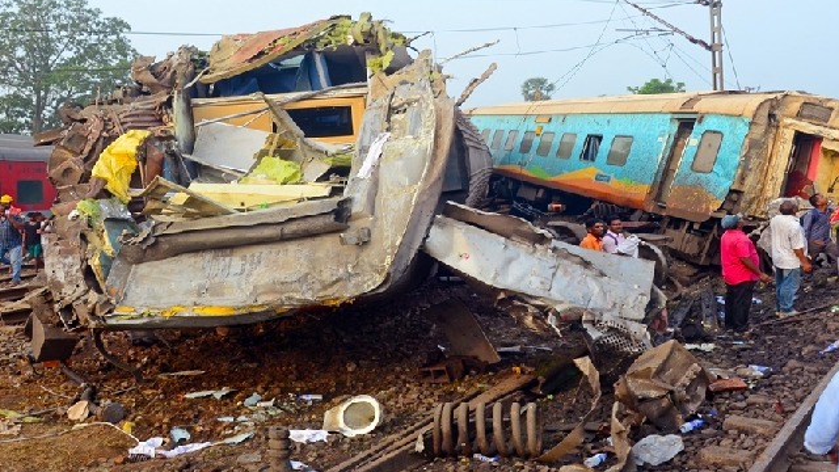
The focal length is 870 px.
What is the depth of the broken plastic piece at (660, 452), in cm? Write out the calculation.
Opposite edges: (631, 450), (683, 449)
Physical span ≈ 34.6 cm
Span in pixels = √((683 − 631)² + (450 − 449)²) = 52 px
Distance = focal length × physical span / span in pixels = 870 × 34.6 / 52 = 578.9 cm
